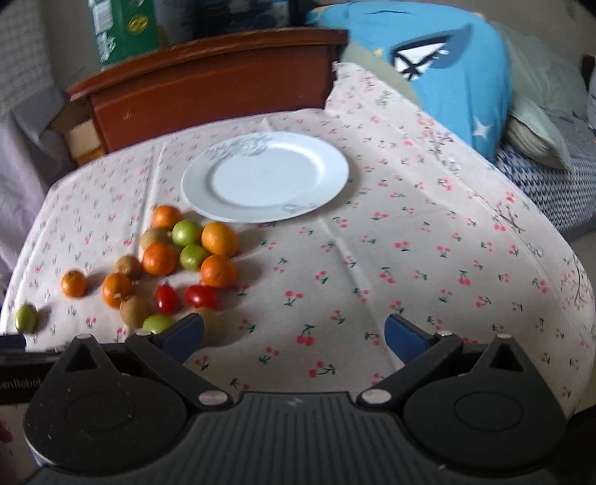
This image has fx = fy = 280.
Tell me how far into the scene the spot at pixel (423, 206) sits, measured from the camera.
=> Approx. 28.5 centimetres.
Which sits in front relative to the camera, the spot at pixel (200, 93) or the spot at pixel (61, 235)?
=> The spot at pixel (61, 235).
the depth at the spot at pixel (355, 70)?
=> Approx. 36.7 centimetres.
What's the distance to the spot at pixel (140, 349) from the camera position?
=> Approx. 7.4 centimetres.
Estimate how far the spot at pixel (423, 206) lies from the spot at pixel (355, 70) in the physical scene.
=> Approx. 25.6 centimetres.
